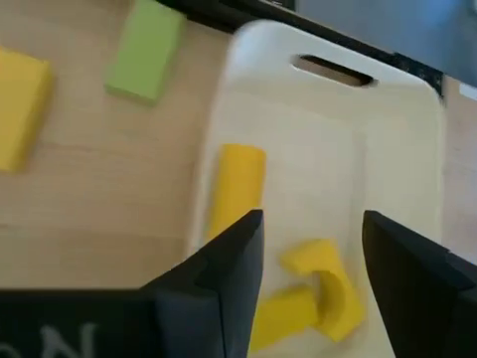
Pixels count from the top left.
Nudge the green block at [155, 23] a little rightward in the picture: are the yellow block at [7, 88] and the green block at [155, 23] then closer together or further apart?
further apart
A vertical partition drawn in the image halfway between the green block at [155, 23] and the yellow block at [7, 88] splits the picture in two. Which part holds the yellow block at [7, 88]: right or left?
left
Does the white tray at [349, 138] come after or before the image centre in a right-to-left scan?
before
